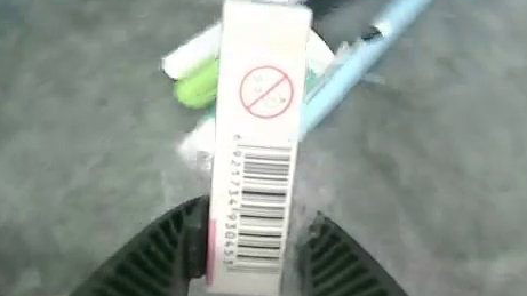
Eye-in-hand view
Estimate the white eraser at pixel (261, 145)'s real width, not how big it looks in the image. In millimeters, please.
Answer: 17mm
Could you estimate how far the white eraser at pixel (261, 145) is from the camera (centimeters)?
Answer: Roughly 10.5cm.
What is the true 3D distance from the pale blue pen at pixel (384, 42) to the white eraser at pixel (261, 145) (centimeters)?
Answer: Somewhere around 15.1cm.
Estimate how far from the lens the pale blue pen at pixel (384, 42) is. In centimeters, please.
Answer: I'd estimate 23.9cm.
